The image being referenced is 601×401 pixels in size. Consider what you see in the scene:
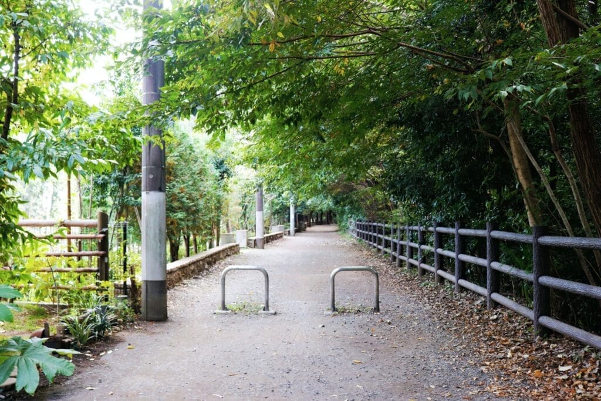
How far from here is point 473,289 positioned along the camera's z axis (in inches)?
324

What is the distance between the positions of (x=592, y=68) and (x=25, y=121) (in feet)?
17.1

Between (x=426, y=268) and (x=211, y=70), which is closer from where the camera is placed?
(x=211, y=70)

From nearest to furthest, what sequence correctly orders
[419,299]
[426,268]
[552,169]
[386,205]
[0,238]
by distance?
[0,238], [552,169], [419,299], [426,268], [386,205]

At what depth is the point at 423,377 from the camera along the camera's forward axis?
5051mm

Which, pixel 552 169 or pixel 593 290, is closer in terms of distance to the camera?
pixel 593 290

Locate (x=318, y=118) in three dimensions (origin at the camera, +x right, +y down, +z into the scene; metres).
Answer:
(0.25, -1.14, 6.48)

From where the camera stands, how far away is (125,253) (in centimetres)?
884

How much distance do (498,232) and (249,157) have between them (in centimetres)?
727

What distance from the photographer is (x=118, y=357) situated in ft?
19.1

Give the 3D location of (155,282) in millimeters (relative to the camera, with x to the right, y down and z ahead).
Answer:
(-2417, 1367, 7785)

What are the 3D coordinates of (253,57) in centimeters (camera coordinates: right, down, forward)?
(-52, -159, 521)

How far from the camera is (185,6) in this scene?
5.45 m

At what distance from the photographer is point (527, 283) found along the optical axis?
7.01 metres

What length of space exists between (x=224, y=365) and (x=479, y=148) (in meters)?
5.42

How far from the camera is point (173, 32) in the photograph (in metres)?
5.18

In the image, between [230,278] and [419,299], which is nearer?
[419,299]

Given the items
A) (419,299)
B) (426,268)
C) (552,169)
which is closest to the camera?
(552,169)

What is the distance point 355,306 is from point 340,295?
1244 millimetres

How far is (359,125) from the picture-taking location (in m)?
7.30

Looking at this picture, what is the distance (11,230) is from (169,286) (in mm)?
7127

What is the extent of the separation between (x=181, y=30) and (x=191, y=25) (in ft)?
0.41

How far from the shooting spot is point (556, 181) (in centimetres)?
709
